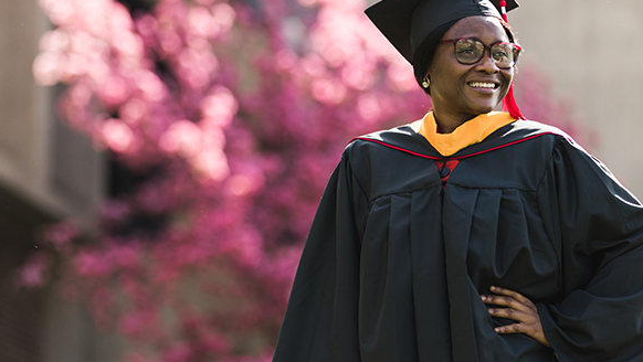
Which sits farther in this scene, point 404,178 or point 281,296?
point 281,296

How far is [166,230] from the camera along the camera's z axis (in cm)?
1723

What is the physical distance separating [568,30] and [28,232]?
494 cm

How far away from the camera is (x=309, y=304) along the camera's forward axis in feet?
18.6

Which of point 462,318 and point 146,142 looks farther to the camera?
point 146,142

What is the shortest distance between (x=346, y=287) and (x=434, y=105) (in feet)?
1.76

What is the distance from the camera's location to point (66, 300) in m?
20.0

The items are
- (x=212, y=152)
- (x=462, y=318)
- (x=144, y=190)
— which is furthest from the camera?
(x=144, y=190)

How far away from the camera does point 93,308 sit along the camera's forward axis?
17095 mm

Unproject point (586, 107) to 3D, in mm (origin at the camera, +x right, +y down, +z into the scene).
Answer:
(2144, -595, 18278)

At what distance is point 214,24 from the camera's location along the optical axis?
1619 centimetres

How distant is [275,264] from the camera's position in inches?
580

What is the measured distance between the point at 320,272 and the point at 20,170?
11484mm

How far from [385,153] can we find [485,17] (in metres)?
0.43

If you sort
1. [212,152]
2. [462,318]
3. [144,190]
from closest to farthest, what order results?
[462,318] → [212,152] → [144,190]

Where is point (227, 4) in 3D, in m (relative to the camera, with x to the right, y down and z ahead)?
(-0.69, -1.28, 16.46)

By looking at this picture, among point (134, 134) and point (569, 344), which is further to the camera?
point (134, 134)

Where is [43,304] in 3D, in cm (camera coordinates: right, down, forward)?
(-248, 110, 2021)

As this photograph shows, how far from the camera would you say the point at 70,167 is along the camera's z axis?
1971 cm

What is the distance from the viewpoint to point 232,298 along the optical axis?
1609 centimetres

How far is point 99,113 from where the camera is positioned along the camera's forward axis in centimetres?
1877

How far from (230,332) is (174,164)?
1255 millimetres

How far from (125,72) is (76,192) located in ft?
13.9
